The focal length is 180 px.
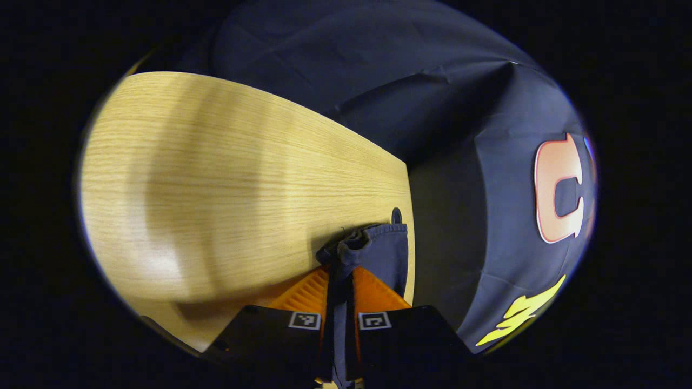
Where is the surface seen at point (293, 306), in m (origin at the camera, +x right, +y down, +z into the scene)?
(-0.029, 0.069, 0.077)

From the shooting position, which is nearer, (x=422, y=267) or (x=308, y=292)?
(x=308, y=292)

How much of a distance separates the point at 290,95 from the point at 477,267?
0.69 metres

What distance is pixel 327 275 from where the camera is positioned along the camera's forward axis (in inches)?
4.75

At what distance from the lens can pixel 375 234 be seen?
0.618ft

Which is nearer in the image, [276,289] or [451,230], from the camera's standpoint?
[276,289]

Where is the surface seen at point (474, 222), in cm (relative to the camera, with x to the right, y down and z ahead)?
(28.3, 6.0, 29.6)

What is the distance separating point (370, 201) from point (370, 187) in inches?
0.92

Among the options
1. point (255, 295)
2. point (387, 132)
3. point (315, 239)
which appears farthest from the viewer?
point (387, 132)

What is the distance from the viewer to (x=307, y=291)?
3.78 inches

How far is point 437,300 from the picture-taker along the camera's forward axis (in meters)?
0.33

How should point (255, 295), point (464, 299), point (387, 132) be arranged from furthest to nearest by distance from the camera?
point (387, 132) → point (464, 299) → point (255, 295)

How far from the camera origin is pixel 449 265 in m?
0.33

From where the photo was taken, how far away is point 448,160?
0.35 meters

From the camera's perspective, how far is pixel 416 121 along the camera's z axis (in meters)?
0.40

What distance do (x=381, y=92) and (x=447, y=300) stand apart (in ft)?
2.13

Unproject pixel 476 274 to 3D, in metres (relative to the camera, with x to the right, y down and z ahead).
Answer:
(0.300, 0.196, 0.273)

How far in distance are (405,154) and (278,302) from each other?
45.8 centimetres

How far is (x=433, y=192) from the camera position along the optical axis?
377mm

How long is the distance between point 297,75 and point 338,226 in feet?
1.45

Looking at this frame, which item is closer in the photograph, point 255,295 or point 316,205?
point 255,295

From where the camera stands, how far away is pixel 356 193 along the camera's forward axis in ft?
0.70

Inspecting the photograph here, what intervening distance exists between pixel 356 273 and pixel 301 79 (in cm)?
49.4
